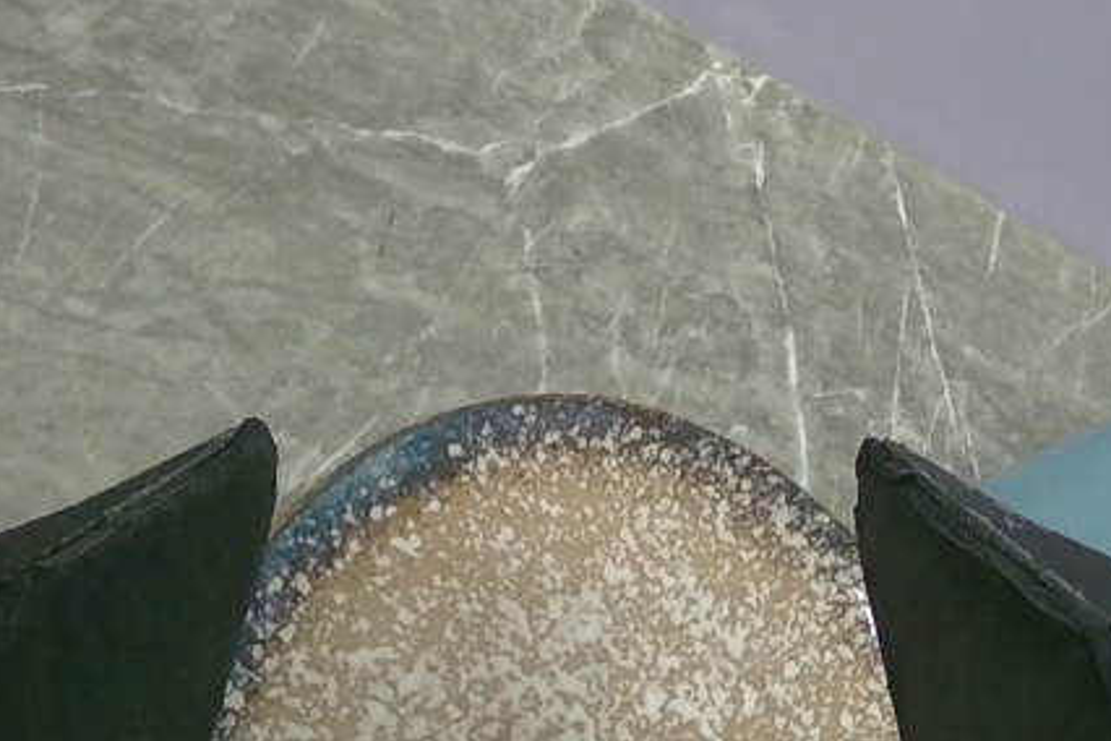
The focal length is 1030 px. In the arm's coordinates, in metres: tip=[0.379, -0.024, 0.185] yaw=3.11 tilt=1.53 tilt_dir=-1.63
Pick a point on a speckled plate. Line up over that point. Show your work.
Speckled plate: pixel (556, 700)
Spot straight below the gripper: (263, 720)
Gap right in the picture ≈ 0.085 m
Gap up in the picture ≈ 0.020 m
Picture right, in the arm's axes = (cos(yaw), sin(yaw)) = (cos(3.11), sin(3.11)) = (-1.000, 0.032)
Picture up, in the arm's axes = (-sin(yaw), cos(yaw)) = (-0.032, -1.000)
Move = gap right × picture right + gap up × picture up = 0.085 × (-1.000, 0.032) + 0.020 × (-0.032, -1.000) = (-0.086, -0.017) m
New position = tip + move = (0.379, -0.024) + (-0.086, -0.017) = (0.293, -0.041) m
Distance to move = √((-0.086)² + (-0.017)²) = 0.088 m
Already lined up (within 0.02 m)? 0.088 ≥ 0.02, so no
